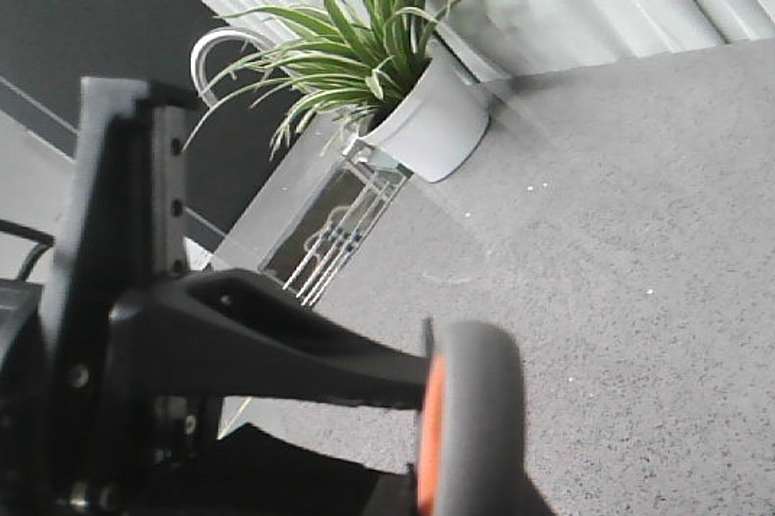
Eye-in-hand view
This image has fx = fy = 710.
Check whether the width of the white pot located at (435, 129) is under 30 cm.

Yep.

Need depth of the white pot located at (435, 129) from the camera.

104.5 cm.

